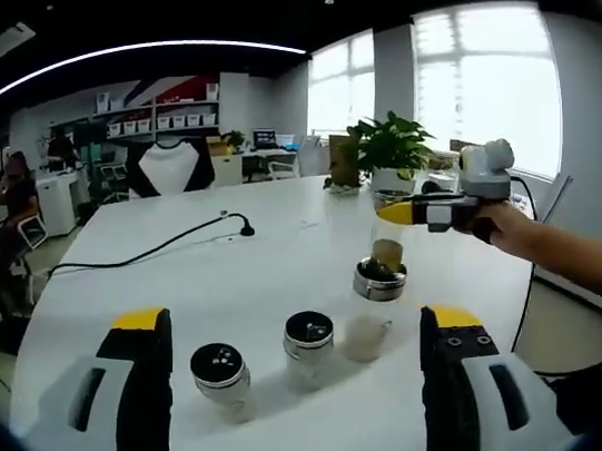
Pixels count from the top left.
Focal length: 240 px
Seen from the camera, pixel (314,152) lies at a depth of 1841 millimeters.
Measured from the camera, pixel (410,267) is 440 millimeters away.
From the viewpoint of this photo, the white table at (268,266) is 447 millimeters away.
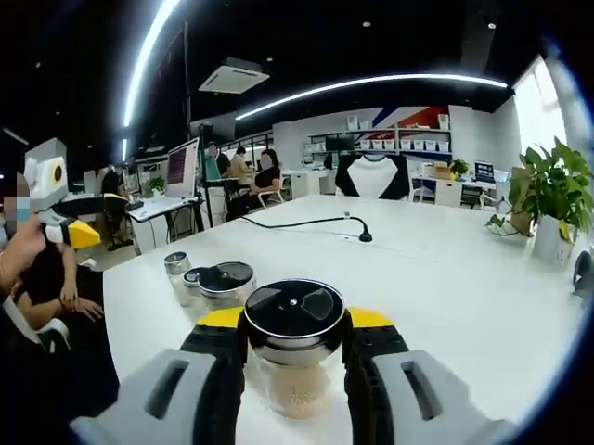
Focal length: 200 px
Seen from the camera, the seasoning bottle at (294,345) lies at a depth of 77 millimeters.
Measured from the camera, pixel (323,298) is 101 millimeters away.
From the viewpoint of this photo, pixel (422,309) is 231 millimeters away.
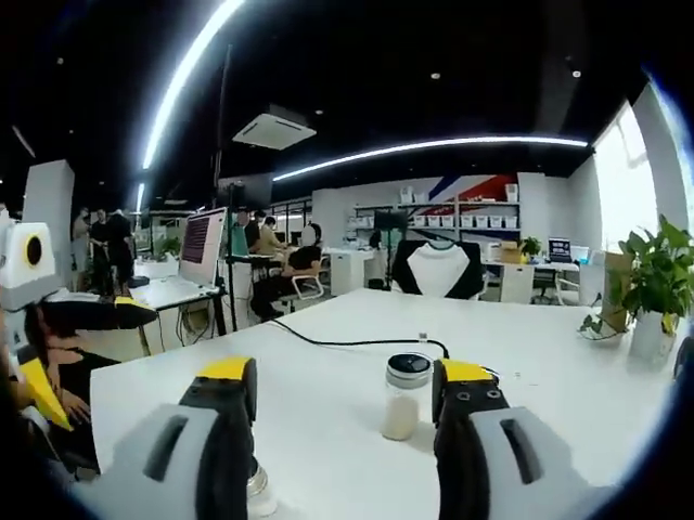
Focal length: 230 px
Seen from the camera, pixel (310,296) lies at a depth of 2155 millimeters.
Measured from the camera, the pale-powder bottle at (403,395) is 225 millimeters away.
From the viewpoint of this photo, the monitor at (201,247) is 649 millimeters away.
